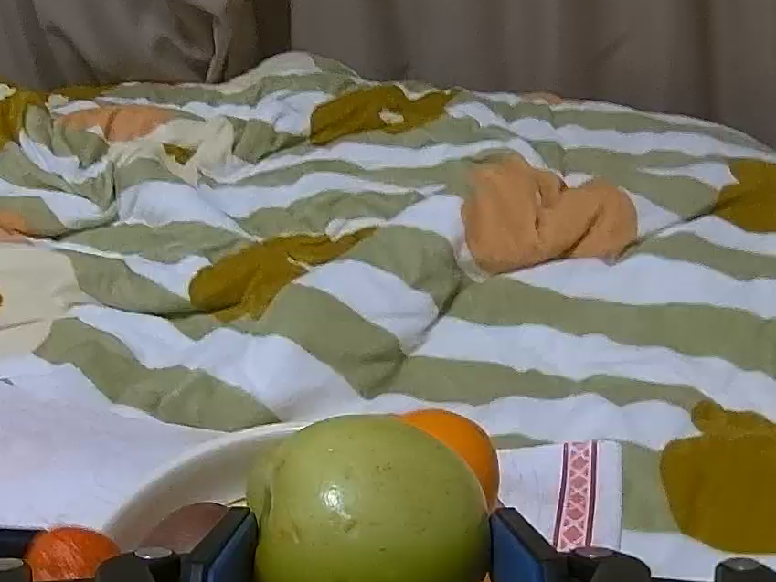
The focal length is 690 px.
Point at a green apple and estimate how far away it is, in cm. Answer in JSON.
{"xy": [370, 521], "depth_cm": 11.9}
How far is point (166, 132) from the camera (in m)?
1.066
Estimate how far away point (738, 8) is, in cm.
100.8
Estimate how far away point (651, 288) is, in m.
0.711
